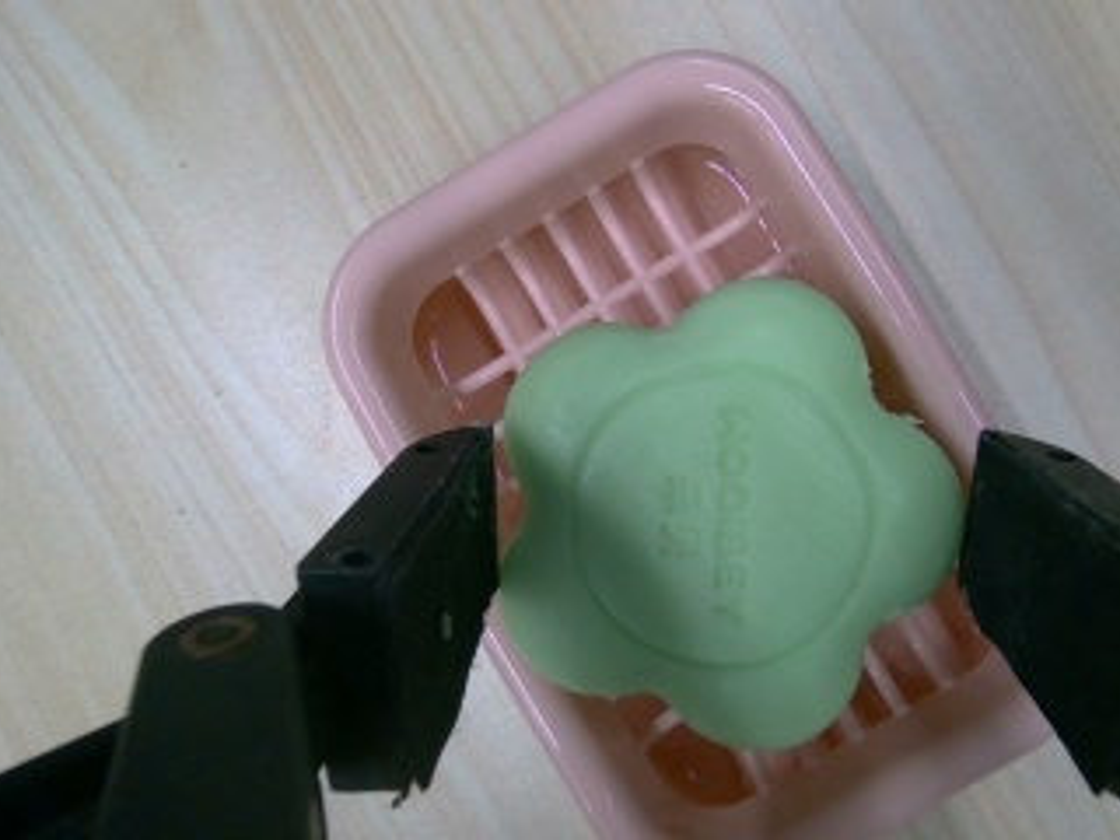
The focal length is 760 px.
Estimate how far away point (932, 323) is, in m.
0.117
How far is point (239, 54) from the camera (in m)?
0.156
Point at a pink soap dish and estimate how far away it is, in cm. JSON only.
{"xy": [666, 194], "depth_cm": 12.9}
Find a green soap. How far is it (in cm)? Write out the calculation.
Pixel: (743, 526)
Edge pixels: (727, 739), (737, 284)
Size in pixels = sqrt((737 - 727)^2 + (739 - 284)^2) = 455 px
Actual size: about 5.9 cm
Depth = focal length * actual size / size in pixels = 760 * 5.9 / 455 = 9.9 cm
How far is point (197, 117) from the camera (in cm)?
15.6
